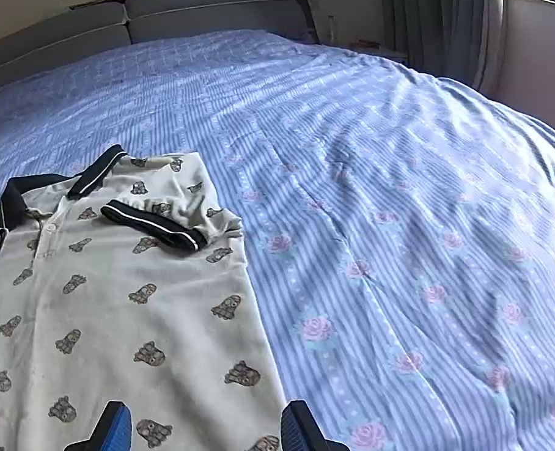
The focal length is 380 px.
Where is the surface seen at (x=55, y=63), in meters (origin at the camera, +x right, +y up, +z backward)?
(-1.046, 0.898, -1.557)

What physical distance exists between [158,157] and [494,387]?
1.358ft

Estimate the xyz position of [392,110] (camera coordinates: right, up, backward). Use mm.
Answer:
(200, 201, -606)

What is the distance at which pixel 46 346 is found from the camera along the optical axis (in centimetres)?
23.1

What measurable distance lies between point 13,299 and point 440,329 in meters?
0.353

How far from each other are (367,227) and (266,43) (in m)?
1.368

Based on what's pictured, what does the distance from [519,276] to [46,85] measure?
1655 mm

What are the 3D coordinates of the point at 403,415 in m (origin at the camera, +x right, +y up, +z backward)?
(0.079, -0.106, -0.193)

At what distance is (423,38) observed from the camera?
1.849 metres

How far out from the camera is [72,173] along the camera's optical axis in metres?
0.465

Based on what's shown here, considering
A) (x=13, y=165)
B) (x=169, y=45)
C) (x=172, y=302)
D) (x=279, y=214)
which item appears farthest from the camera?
(x=169, y=45)

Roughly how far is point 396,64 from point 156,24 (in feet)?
3.982

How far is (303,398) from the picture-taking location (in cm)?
20.8

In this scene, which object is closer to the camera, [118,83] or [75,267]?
[75,267]

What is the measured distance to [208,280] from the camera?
0.281 meters

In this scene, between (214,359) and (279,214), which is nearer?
(214,359)

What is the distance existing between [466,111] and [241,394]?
2.160 ft

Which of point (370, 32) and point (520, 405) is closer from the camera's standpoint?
point (520, 405)

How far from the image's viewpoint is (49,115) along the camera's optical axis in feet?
2.758

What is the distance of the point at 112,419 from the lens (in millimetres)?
91

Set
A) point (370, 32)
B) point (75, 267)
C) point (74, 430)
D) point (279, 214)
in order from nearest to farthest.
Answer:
1. point (74, 430)
2. point (75, 267)
3. point (279, 214)
4. point (370, 32)

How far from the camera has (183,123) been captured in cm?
57.3

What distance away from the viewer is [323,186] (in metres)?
0.402
